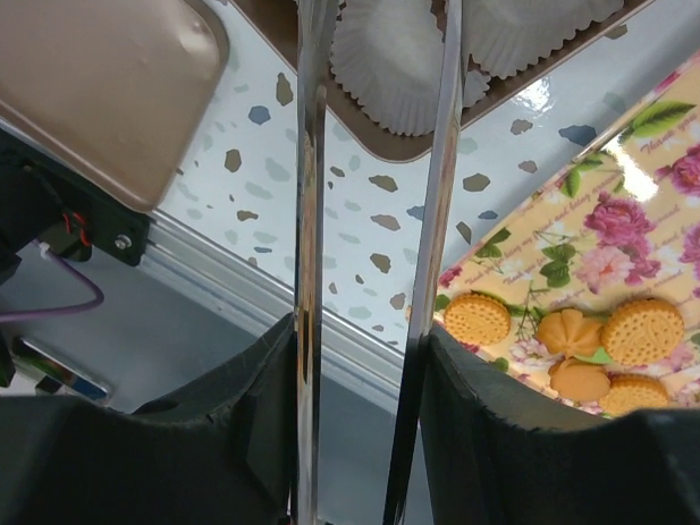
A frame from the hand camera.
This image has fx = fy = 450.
### Find the distance between the spot at pixel (528, 375) and the camera.
A) 712 mm B) 359 mm
B)

### How far do you reckon the spot at pixel (342, 489) is from the spot at pixel (528, 375)?
A) 821 mm B) 405 mm C) 199 mm D) 98 mm
B)

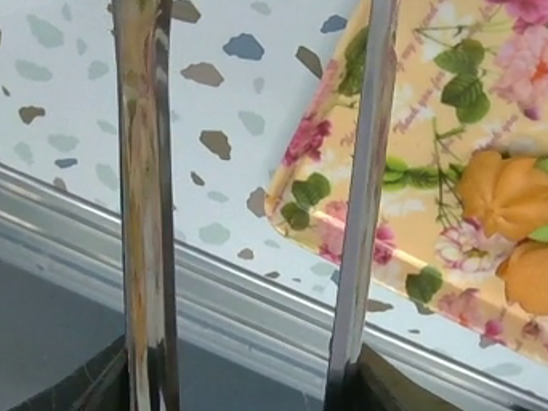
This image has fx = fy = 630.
### Find the distance between the spot at pixel (104, 312) and the camera.
A) 3031 mm B) 1598 mm C) 843 mm D) 444 mm
D)

### How far do you reckon the spot at pixel (487, 74) is from the spot at pixel (36, 34)?
A) 119 mm B) 211 mm C) 667 mm D) 376 mm
B)

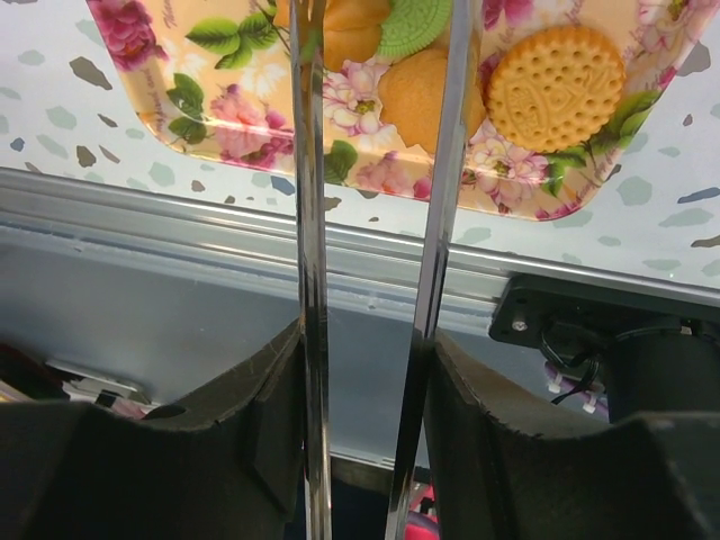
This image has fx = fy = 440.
### Find the distance between the spot at pixel (327, 61) and the camera.
A) 616 mm B) 315 mm C) 1208 mm D) 160 mm
D)

### How far do you reckon the spot at pixel (84, 249) is from the spot at pixel (21, 161)?
A) 187 mm B) 58 mm C) 85 mm D) 126 mm
C)

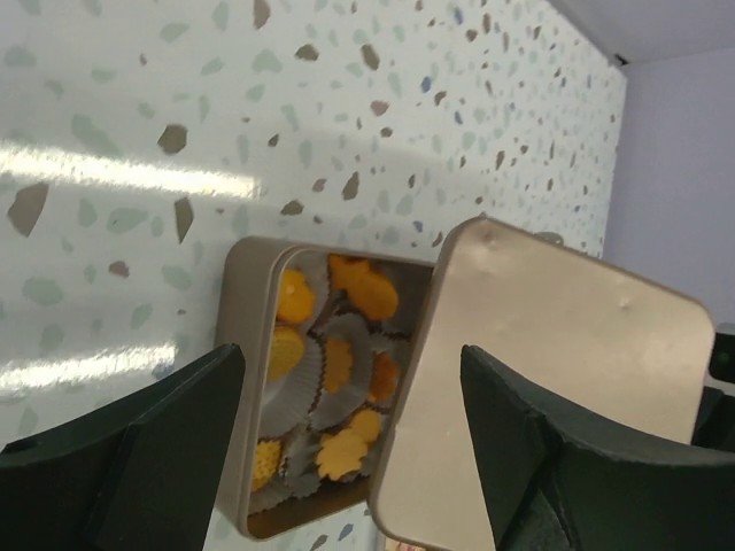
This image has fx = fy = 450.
### Find the distance between the spot at pixel (551, 493) and the camera.
A) 133 mm B) 75 mm C) 42 mm
B)

### How far do you reckon the spot at pixel (76, 274) is from the spot at pixel (510, 269)?
A) 469 mm B) 232 mm
B)

